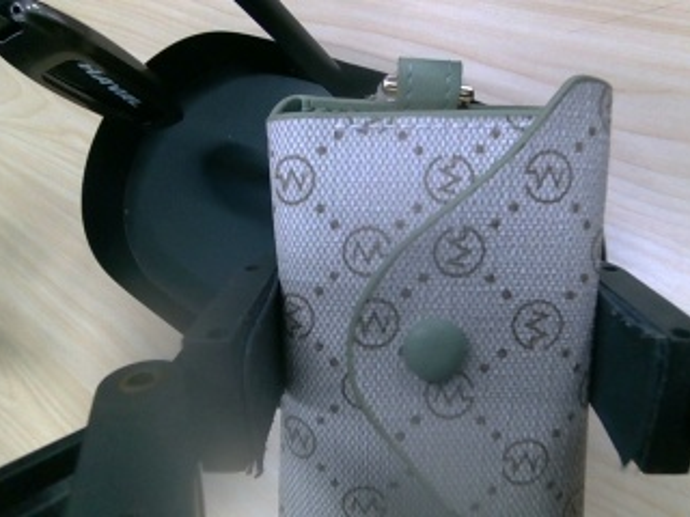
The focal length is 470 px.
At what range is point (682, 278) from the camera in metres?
0.168

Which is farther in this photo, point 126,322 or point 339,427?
point 126,322

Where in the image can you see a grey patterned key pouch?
(443, 324)

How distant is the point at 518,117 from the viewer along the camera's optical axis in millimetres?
70

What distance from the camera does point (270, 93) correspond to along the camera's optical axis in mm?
277

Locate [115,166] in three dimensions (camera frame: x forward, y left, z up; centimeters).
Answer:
(30.5, 14.3, 5.8)

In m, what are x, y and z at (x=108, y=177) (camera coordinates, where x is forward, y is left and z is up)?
(0.303, 0.146, 0.050)

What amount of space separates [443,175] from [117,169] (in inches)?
11.27

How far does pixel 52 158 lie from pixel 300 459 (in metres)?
0.361

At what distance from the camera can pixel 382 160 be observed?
74 millimetres

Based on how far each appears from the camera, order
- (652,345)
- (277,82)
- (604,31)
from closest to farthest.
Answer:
(652,345), (604,31), (277,82)

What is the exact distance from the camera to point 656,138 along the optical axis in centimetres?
18.1

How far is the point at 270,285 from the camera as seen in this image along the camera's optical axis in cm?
8.7

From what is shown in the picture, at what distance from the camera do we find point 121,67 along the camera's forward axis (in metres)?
0.218

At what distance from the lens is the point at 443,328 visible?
0.246 feet

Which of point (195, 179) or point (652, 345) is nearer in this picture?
point (652, 345)

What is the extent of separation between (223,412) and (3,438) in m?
0.331

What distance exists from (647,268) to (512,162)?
14.0 cm
